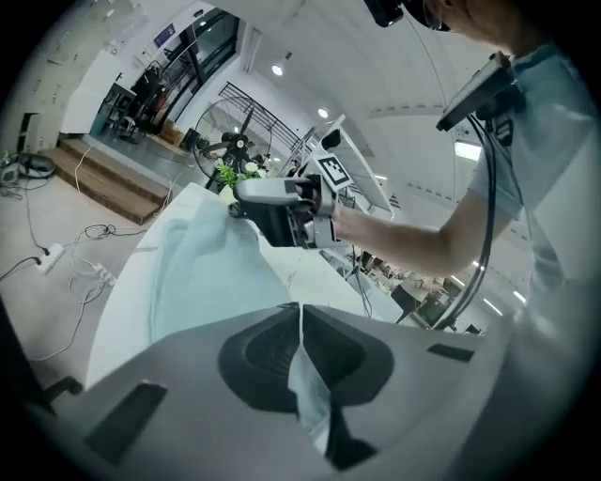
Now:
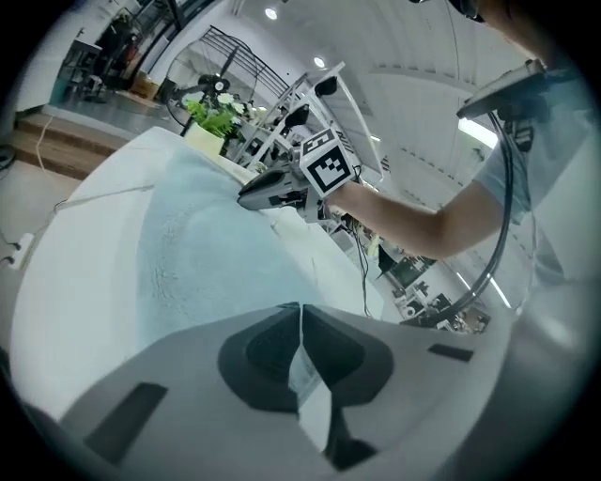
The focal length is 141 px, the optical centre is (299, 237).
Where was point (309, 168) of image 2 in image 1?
moved
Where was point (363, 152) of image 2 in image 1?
[371, 194]
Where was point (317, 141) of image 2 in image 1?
moved
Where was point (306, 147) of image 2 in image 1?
moved
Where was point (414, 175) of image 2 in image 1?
[424, 207]
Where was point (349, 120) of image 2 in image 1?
[355, 166]
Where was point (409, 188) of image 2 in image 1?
[422, 221]
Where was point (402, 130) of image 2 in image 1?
[405, 166]
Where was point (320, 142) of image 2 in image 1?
moved
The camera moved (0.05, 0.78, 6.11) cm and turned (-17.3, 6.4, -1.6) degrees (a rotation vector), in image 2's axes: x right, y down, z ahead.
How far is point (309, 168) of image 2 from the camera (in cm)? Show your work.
In image 1: it moved, so can't triangulate
Depth by eye ≈ 17.6 cm
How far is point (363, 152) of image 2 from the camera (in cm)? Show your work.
In image 1: (371, 194)
Lens distortion: too large to triangulate
Depth by eye ≈ 204.9 cm
